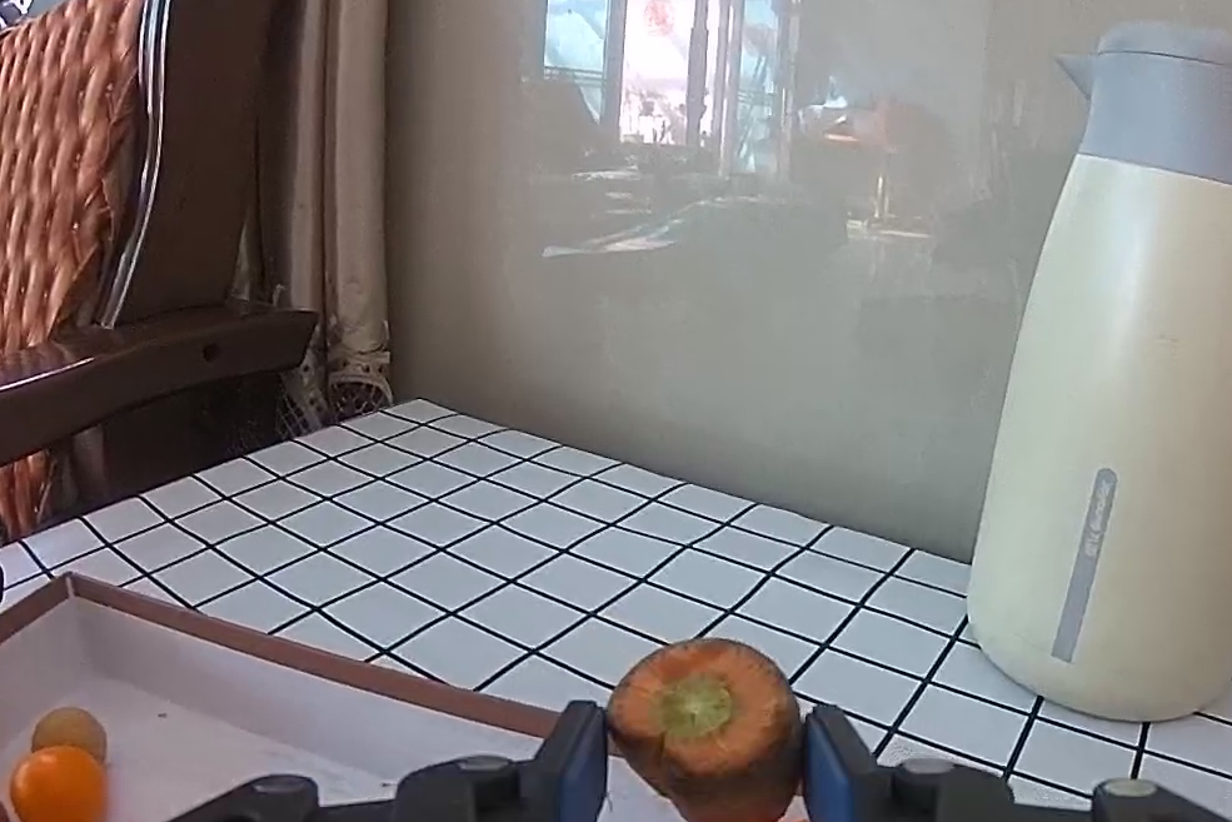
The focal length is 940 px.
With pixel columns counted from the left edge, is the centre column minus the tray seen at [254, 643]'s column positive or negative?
Positive.

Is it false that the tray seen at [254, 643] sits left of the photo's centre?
No.

